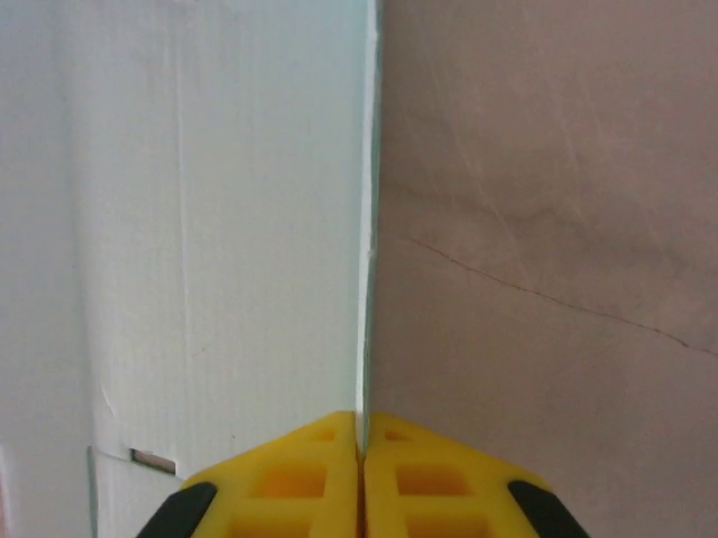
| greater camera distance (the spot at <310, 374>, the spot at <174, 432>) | the spot at <174, 432> |
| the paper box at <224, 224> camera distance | 0.12 metres |
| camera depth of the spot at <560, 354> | 0.10 metres |
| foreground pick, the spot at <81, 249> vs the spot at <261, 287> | the spot at <261, 287> |
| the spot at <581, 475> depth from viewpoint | 0.10 metres |
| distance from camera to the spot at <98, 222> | 0.14 metres |
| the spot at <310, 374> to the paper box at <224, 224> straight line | 0.05 metres |
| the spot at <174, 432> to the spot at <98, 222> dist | 0.07 metres |
